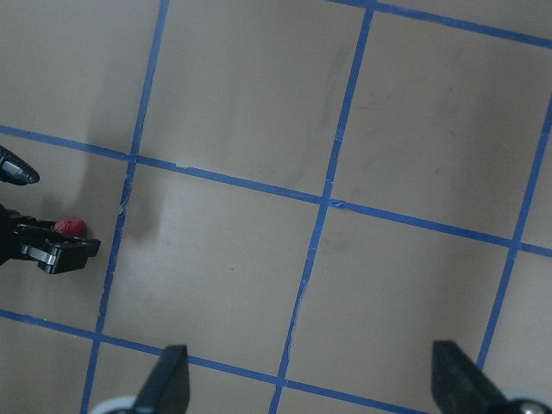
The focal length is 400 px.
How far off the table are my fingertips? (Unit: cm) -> 33.8
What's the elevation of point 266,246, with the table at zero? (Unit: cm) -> 0.0
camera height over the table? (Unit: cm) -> 49.5
